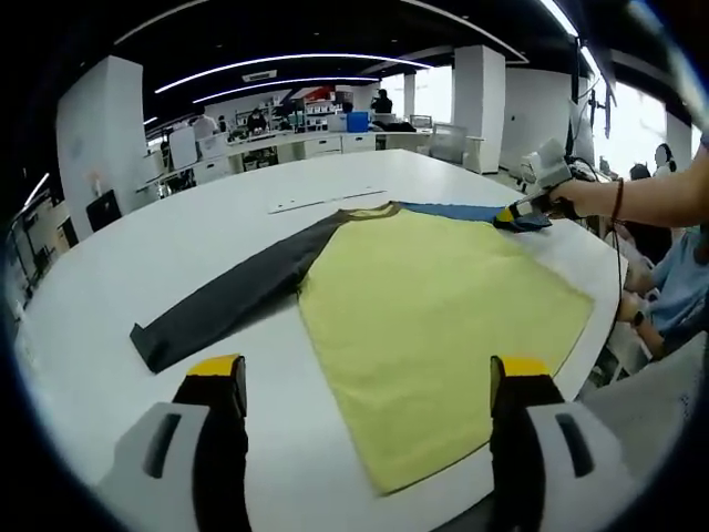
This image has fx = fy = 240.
depth order the long-sleeved shirt at (432,298) vs pixel (509,152) - farther ... pixel (509,152)
distance from pixel (278,362) to the long-sleeved shirt at (432,298) (feet) ... 0.6
pixel (319,88) range from camera (feet) ... 16.2
depth to pixel (372,65) (feet) ... 15.3
range to pixel (221,162) (feet) ... 5.7
pixel (372,65) to pixel (319,88) straight line (feet) ... 5.2
pixel (384,419) camera depth (feet) ... 0.5
